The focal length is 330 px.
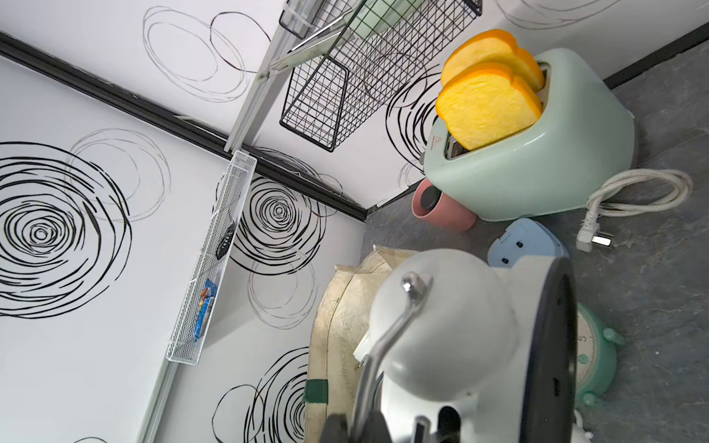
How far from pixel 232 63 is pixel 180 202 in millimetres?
328

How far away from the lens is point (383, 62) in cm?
56.2

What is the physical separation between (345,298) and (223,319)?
379mm

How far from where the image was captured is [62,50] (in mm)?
695

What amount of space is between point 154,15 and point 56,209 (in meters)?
0.40

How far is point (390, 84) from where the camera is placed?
60.4cm

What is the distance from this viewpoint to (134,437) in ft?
2.01

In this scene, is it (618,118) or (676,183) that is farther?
(618,118)

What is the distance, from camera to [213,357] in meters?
0.73

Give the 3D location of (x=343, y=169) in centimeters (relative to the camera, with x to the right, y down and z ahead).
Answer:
(-3.2, -13.1, 90.2)

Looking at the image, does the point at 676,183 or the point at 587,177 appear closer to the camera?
the point at 676,183

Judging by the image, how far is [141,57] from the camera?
676 millimetres

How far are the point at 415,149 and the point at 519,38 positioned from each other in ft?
0.98

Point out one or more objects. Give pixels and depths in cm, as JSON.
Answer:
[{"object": "mint toaster", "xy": [567, 155], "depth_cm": 37.0}]

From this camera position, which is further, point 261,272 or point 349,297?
point 261,272

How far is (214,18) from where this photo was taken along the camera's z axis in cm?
57.0

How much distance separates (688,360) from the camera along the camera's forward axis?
0.31 metres

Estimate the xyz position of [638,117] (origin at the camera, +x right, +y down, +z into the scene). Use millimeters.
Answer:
(372, -126, 437)
